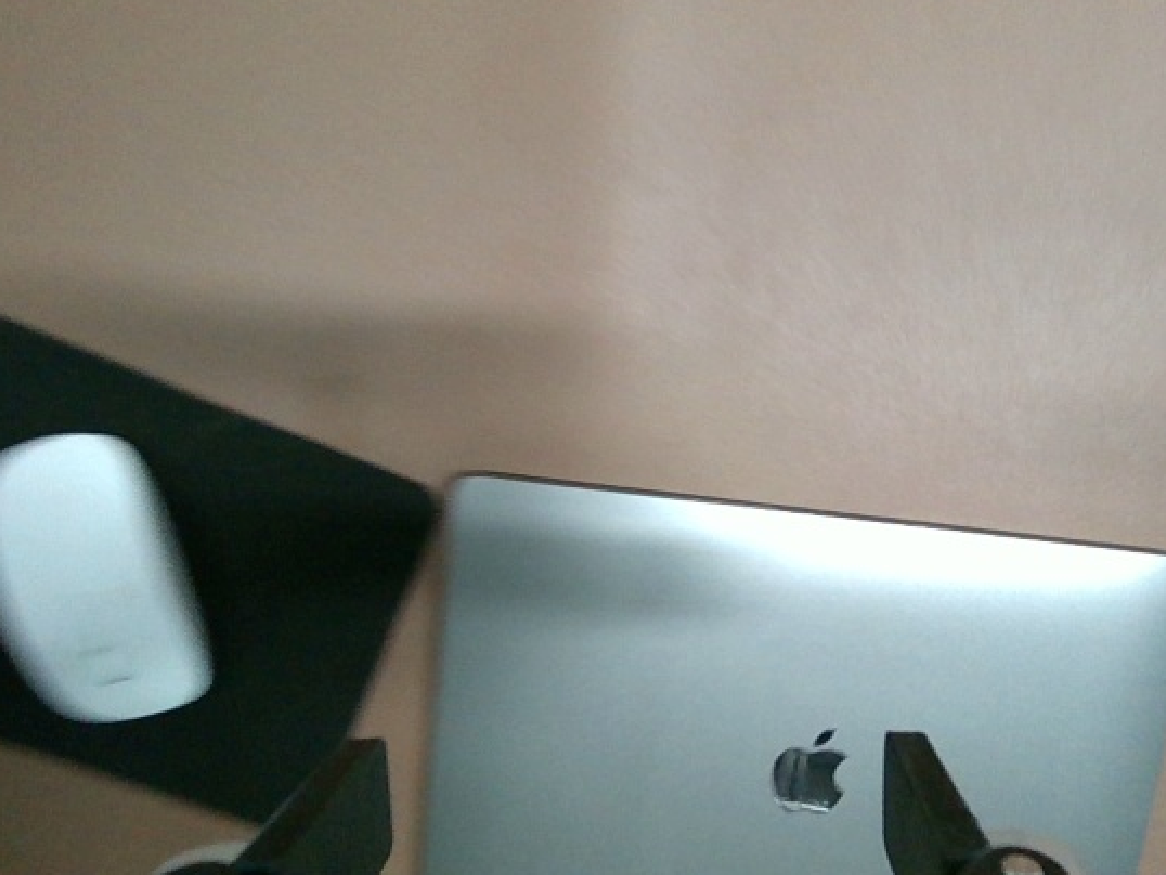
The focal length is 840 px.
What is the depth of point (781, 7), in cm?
31.1
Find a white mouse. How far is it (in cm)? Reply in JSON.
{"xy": [100, 607], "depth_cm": 30.4}
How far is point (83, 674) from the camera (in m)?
0.31
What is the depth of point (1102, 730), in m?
0.35
